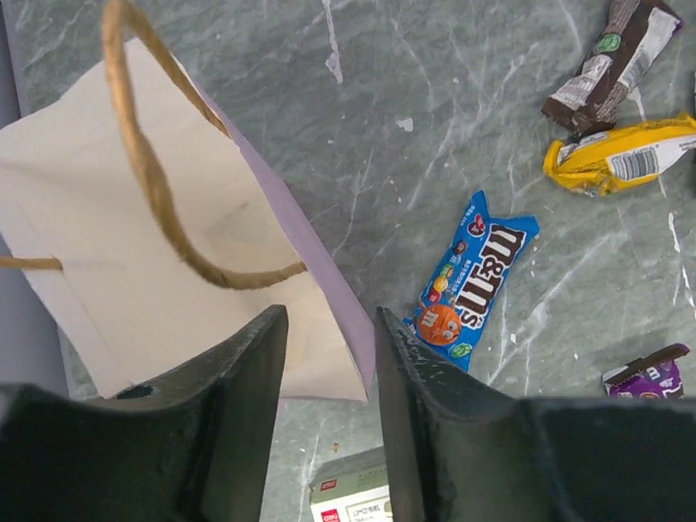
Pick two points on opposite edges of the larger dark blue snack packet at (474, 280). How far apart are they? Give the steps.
Real size ≈ 4.5 cm
Edge pixels: (439, 263), (496, 292)
Size in pixels = sqrt((496 - 439)^2 + (292 - 263)^2) = 64 px
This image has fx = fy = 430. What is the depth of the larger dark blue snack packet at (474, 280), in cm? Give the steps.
Distance from the camera = focal length * real size / size in pixels = 430 * 4.5 / 64 = 30.2 cm
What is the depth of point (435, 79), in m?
0.34
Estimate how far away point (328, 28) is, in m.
0.35
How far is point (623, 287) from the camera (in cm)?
32.4
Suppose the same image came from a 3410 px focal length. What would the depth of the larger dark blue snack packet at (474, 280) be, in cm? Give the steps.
Distance from the camera = focal length * real size / size in pixels = 3410 * 4.5 / 64 = 239.8 cm
